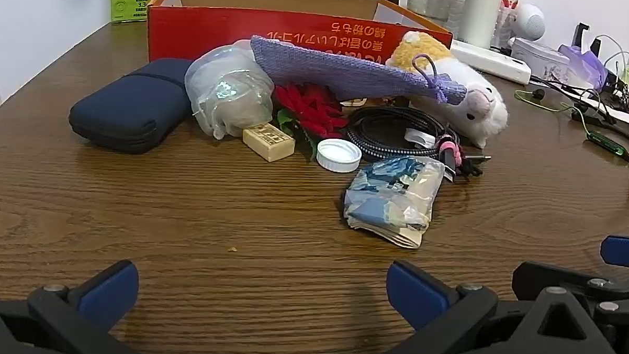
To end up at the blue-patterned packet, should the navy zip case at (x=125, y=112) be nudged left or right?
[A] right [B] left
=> [A] right
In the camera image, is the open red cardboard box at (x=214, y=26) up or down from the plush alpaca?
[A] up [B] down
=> [A] up
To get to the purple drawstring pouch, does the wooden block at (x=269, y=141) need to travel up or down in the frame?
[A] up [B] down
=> [A] up
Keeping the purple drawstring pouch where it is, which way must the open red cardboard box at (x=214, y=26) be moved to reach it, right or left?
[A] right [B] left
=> [A] right
